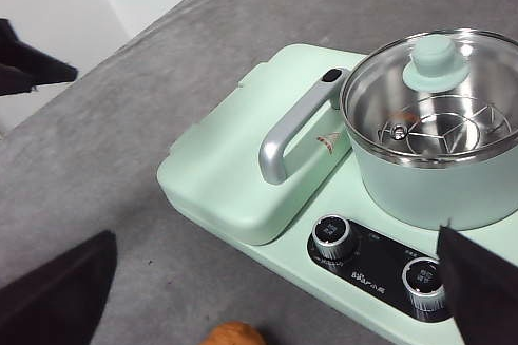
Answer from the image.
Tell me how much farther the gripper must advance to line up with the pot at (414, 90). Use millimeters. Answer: ~282 millimeters
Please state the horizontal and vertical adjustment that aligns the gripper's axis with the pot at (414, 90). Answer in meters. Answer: right: 0.12 meters / down: 0.04 meters
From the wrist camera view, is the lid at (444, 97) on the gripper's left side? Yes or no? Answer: no
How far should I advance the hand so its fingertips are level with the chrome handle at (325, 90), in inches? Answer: ~13 inches
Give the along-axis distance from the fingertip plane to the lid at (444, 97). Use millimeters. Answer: ~258 millimeters
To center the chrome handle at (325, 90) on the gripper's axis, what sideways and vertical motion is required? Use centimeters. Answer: right: 5 centimeters / down: 6 centimeters
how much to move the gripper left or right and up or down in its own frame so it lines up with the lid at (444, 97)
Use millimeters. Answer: right: 133 millimeters / down: 41 millimeters
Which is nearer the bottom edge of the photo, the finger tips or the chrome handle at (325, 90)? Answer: the finger tips
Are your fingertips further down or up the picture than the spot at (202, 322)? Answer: up
